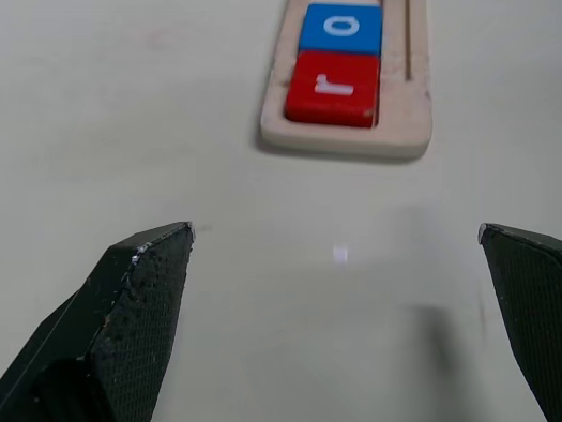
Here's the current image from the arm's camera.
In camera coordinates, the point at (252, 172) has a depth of 5.7 inches.
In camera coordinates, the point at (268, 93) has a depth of 6.2 inches.
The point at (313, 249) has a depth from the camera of 5.0 inches.
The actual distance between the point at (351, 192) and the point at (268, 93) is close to 2.0 inches.
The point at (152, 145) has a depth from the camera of 6.1 inches.
